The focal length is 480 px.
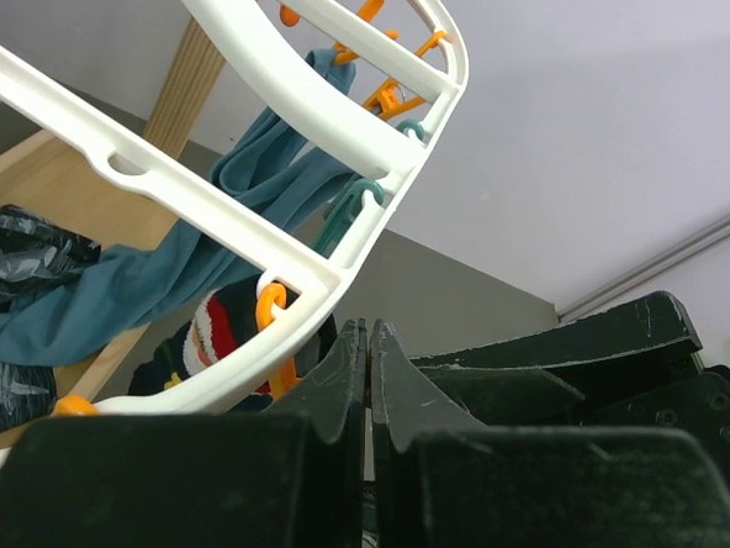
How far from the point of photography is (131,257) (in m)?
0.506

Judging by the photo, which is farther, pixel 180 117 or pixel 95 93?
pixel 95 93

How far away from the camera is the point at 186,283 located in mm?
482

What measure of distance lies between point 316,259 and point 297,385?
6.2cm

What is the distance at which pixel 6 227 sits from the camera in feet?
1.595

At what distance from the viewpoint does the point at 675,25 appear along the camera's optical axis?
0.619 metres

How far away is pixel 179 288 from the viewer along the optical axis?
48.5cm

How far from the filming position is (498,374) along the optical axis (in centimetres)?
16.0

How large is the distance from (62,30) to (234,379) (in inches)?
28.66

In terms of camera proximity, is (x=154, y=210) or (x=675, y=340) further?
(x=154, y=210)

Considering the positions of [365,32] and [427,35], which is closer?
[365,32]

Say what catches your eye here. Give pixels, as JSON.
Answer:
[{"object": "sock", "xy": [206, 331]}, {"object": "hanger", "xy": [231, 220]}]

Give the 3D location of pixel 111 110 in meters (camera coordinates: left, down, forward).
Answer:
(0.382, -0.246, 0.718)

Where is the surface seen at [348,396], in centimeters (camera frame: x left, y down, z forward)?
(0.3, 2.2, 8.8)

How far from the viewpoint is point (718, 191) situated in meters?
0.845

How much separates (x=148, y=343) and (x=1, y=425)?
0.538ft

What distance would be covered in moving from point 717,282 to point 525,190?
1.331ft

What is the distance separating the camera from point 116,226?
62.0 centimetres
